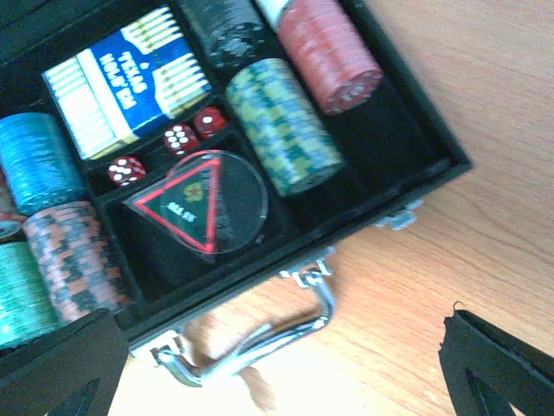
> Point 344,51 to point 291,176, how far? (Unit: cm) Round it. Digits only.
7
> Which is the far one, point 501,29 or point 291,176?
point 501,29
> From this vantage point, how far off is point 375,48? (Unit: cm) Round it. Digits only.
19
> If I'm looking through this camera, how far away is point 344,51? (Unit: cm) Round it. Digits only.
18
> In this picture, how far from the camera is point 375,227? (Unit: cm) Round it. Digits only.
21
